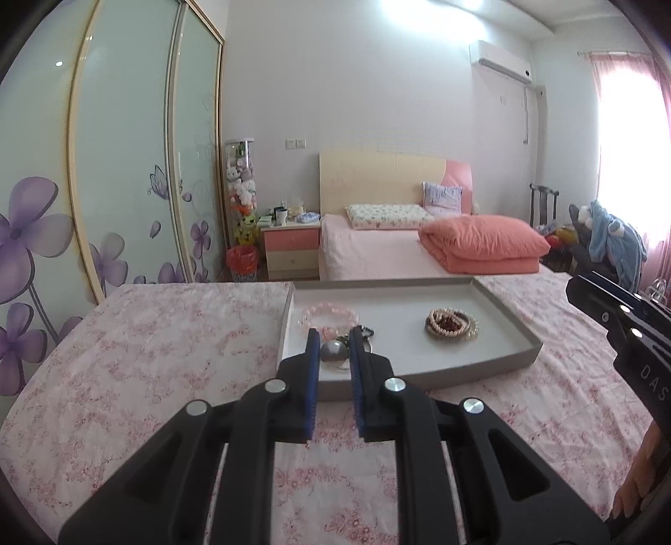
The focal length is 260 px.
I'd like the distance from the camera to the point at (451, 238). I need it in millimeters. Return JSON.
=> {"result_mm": 1189}
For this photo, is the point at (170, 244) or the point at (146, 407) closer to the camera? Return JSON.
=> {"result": "point at (146, 407)"}
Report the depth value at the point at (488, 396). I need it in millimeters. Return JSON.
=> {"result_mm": 222}
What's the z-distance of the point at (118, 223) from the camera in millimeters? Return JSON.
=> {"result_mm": 794}
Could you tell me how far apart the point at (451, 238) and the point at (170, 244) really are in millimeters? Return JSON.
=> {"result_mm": 1536}
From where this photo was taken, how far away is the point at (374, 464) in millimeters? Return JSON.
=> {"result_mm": 170}
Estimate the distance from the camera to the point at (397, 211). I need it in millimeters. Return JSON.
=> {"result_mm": 1942}
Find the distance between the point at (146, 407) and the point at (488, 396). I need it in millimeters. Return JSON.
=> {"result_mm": 375}
